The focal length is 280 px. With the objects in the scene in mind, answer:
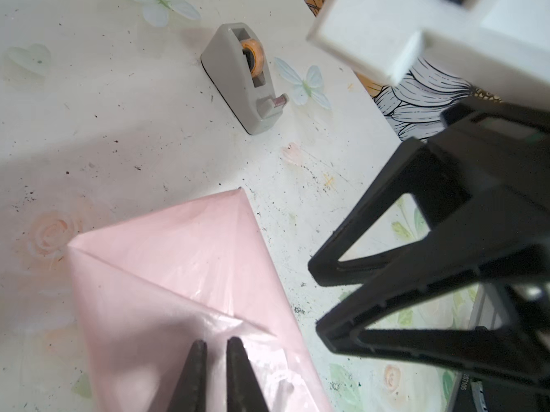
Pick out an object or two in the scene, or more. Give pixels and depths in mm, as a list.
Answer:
- paper [153,260]: 97 mm

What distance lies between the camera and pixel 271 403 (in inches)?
4.14

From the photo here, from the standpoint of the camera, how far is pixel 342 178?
428 millimetres

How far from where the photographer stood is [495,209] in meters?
0.093

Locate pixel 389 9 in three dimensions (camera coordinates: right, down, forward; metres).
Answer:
(0.029, -0.049, 0.080)

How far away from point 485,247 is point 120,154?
0.824ft

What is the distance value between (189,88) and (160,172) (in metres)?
0.115

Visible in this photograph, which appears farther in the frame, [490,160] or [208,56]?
[208,56]

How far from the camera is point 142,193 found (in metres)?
0.234

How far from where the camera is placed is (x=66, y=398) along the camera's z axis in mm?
159

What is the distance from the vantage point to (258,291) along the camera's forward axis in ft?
0.386

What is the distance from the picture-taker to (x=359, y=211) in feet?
0.485

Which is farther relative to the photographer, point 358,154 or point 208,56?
point 358,154

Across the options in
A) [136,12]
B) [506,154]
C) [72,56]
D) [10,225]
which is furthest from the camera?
[136,12]

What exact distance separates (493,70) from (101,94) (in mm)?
280

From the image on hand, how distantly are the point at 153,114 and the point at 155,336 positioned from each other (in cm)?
23.9

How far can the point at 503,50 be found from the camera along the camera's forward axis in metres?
0.081

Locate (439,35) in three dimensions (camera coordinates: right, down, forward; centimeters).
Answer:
(4.2, -4.2, 8.2)
